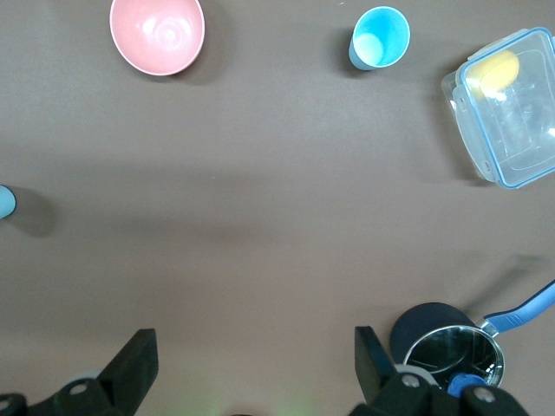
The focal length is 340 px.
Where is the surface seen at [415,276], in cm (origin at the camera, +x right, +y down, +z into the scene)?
(25.0, 12.4, 61.4)

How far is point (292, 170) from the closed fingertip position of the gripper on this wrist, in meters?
0.427

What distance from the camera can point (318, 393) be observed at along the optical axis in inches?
26.45

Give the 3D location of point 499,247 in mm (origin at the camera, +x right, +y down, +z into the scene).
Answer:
(397, 69, 599)

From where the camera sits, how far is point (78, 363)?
0.659 meters

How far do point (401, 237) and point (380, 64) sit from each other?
291mm

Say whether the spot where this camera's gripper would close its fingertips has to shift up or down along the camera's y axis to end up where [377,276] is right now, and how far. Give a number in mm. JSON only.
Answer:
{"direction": "down", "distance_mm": 64}

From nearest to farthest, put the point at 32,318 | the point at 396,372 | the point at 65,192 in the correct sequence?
the point at 396,372 < the point at 65,192 < the point at 32,318

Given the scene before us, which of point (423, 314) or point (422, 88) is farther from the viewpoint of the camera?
point (423, 314)

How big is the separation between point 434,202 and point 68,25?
2.180 feet

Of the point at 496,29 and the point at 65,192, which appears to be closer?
the point at 496,29

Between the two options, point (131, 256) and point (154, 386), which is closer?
point (131, 256)

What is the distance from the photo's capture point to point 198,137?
0.559 meters

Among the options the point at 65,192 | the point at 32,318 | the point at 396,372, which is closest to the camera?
the point at 396,372

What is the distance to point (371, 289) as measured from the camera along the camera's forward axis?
62.0 centimetres

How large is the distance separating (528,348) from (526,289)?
124 millimetres

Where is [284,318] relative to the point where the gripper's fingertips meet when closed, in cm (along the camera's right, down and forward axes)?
(1.9, 14.7, 47.0)

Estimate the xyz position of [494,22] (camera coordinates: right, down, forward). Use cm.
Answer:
(33.5, -29.1, 51.8)

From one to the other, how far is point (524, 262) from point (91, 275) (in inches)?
31.28

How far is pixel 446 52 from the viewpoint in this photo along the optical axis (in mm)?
528

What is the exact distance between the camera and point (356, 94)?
543mm

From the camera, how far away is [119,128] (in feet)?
1.827

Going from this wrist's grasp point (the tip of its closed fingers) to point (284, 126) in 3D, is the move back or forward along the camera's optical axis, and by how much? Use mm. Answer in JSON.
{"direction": "forward", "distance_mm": 391}

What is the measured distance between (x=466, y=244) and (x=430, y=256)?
0.067 m

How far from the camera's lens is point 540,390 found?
0.663m

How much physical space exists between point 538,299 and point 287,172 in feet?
1.476

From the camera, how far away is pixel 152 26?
51.1 centimetres
